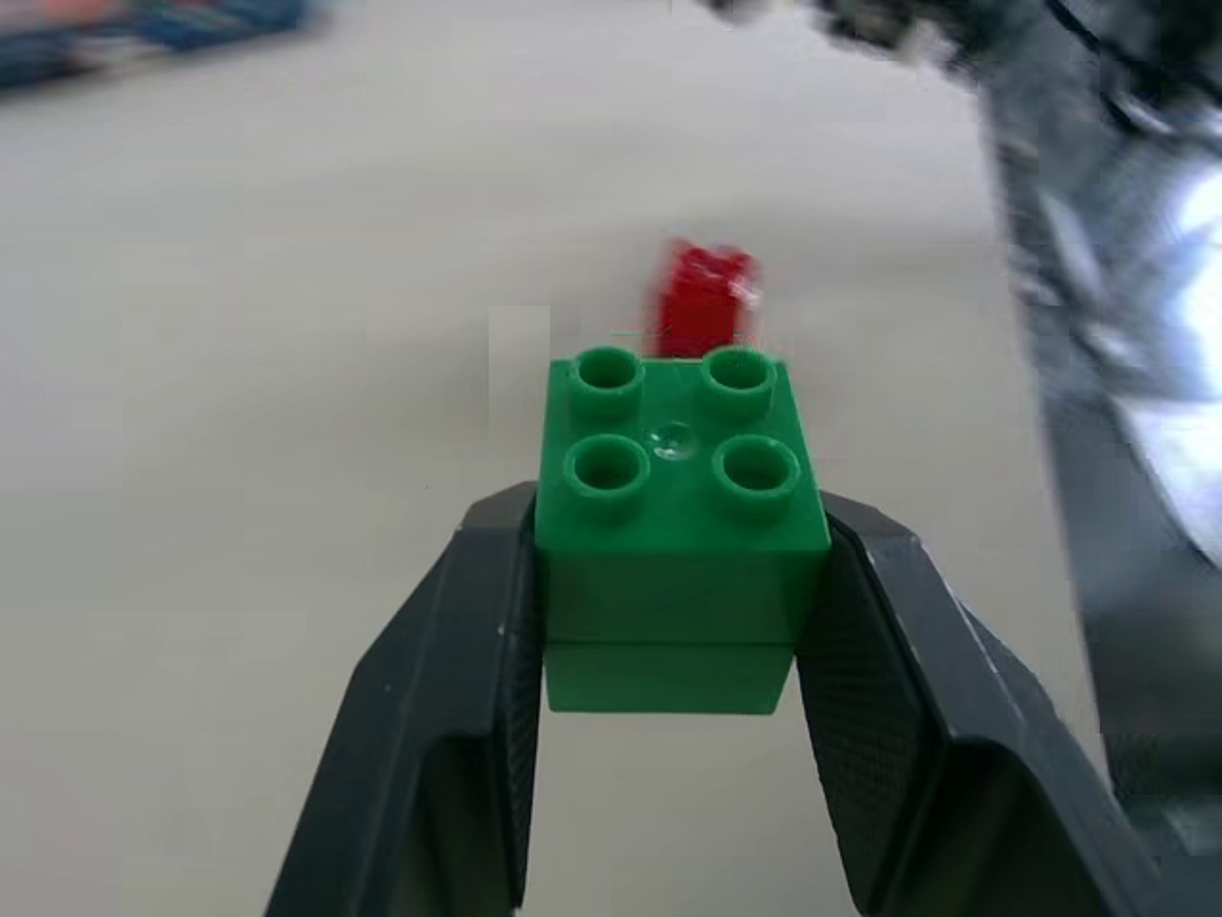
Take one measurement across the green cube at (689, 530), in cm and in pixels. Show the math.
Actual size: about 3.0 cm
Edge pixels: (535, 530), (825, 530)
Size in the image = 825 - 535 = 290 px
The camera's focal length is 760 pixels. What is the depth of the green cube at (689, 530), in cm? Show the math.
Depth = focal length * actual size / size in the image = 760 * 3.0 / 290 = 7.9 cm
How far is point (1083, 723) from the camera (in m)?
0.17
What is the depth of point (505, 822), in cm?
6.2
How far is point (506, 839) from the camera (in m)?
0.06
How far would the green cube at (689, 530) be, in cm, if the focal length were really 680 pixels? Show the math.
Depth = focal length * actual size / size in the image = 680 * 3.0 / 290 = 7.0 cm
